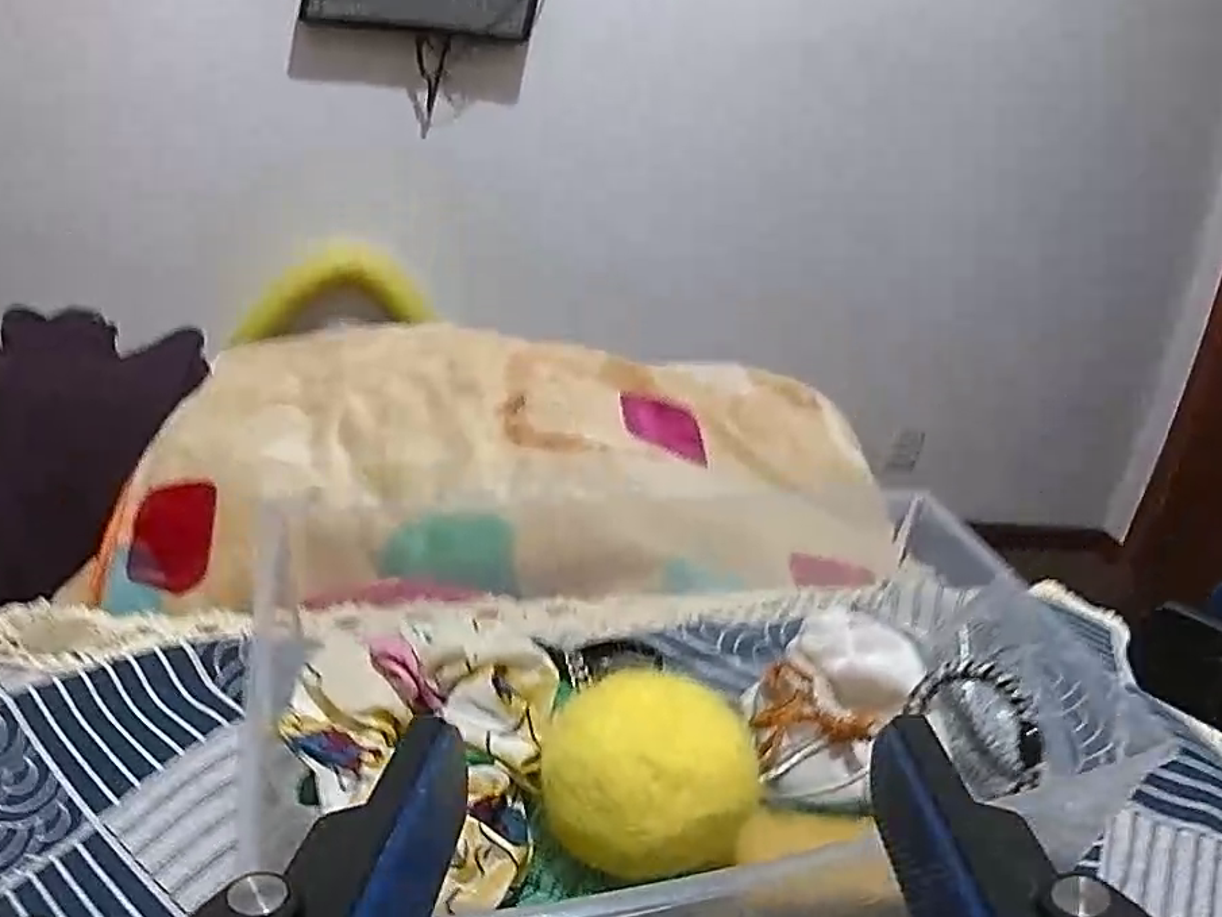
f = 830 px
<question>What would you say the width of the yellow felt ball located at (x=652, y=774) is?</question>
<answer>Around 1.9 in</answer>
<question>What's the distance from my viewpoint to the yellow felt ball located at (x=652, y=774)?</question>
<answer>Around 6.5 in</answer>
